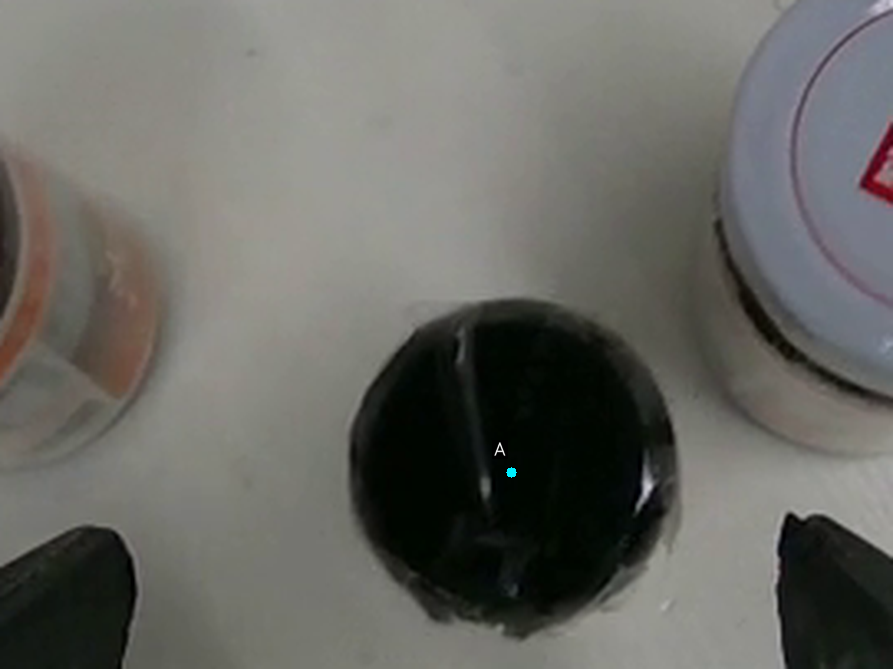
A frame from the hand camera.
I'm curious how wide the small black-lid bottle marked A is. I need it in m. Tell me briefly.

Approximately 0.039 metres.

